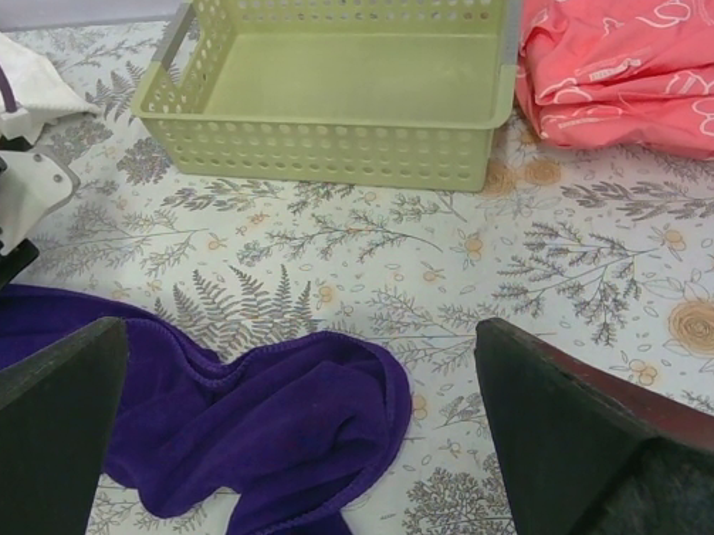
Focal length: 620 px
Tell me the distance from the viewpoint to the purple towel at (291, 420). Give it in cm. A rough figure will do.

36

What depth does the camera see the surface at (136, 200) at, in cm? A rough figure will do.

54

the depth at the surface at (297, 386), in cm? A rough figure will do.

38

Give me the range from the camera to the surface at (54, 263). Give it in cm. A rough figure will do.

51

Am I right that the surface at (491, 220) is closer to the camera than the surface at (44, 26), or not? Yes or no?

yes

